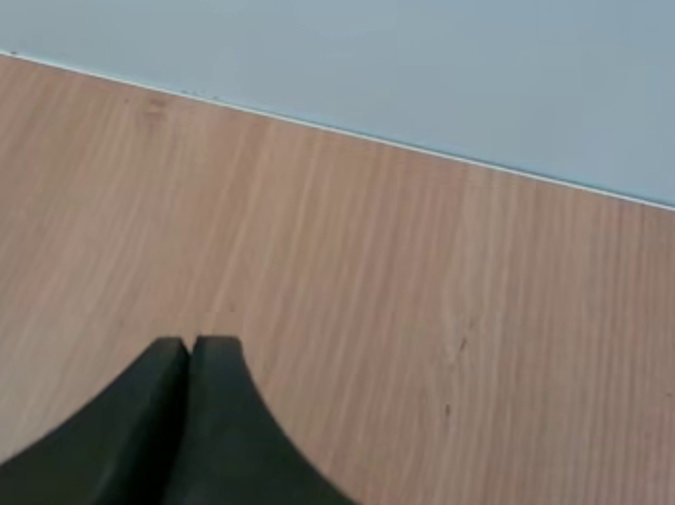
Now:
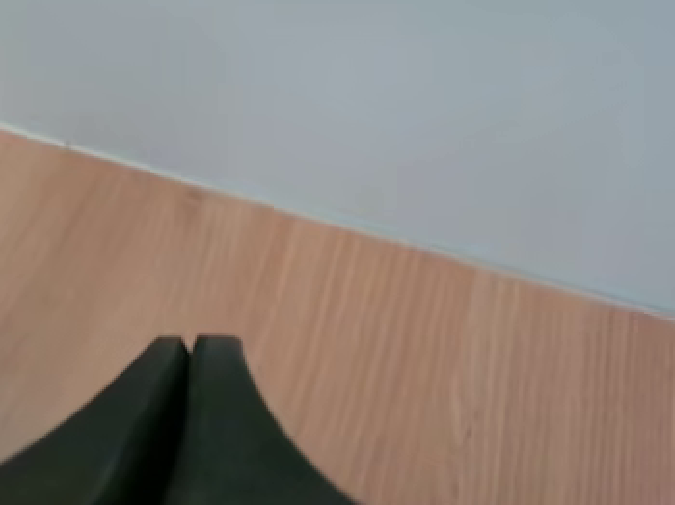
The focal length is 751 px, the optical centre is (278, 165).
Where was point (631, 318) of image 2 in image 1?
[642, 214]
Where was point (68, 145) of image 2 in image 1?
[14, 54]
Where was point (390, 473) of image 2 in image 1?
[377, 394]
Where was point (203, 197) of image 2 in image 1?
[165, 104]
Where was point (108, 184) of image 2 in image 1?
[60, 94]
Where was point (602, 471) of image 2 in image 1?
[610, 382]
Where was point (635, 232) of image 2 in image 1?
[648, 117]
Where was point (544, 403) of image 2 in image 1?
[546, 311]
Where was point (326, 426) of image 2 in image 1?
[306, 347]
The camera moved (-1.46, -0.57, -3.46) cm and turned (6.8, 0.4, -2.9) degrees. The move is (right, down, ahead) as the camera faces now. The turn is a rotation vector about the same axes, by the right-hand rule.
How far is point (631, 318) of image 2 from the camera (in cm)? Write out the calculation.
Same point in image 1: (642, 214)
Lens distortion: small
Without the rotation = (642, 214) rotated by (-6.8, -0.4, 2.9) degrees = (636, 323)
Parallax in x = 636 - 631 = 5 px, too small to triangulate
Estimated depth ≈ 30.9 cm
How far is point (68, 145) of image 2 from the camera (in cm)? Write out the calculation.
Same point in image 1: (14, 54)
Lens distortion: small
Without the rotation = (14, 54) rotated by (-6.8, -0.4, 2.9) degrees = (15, 131)
Parallax in x = 15 - 68 = -53 px
Pixels from centre = 15 - 278 = -263 px
Depth = (focal length × move right - pixels from centre × move ahead) / parallax = (751 × (-1.46) - (-263) × (-3.46)) / (-53) = (-1096.46 - 909.98) / (-53) = -2006.44 / (-53) = 37.9 cm
